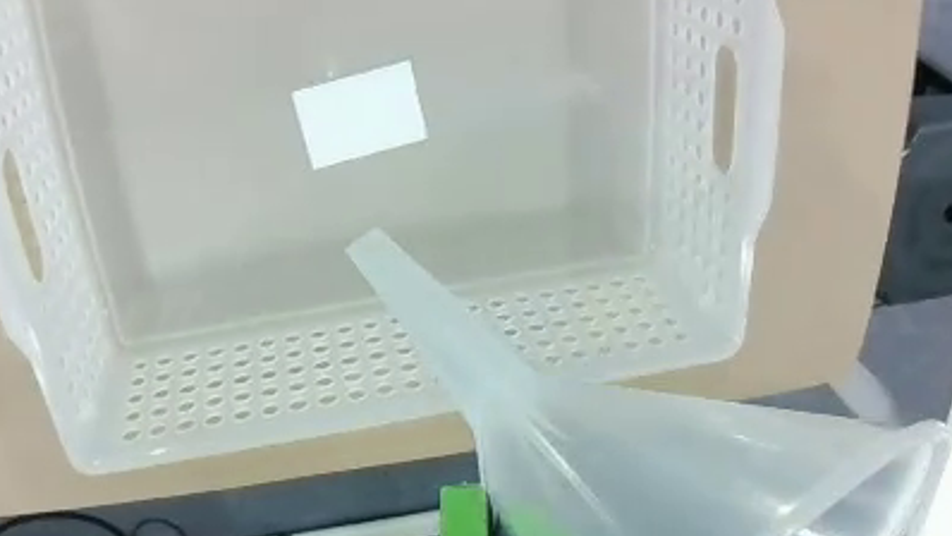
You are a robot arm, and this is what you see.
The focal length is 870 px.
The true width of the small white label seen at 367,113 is 3.5 cm.
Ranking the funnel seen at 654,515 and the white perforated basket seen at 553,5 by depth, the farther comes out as the white perforated basket.
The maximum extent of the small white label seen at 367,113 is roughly 4.9 cm.
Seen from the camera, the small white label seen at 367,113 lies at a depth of 35.0 cm.
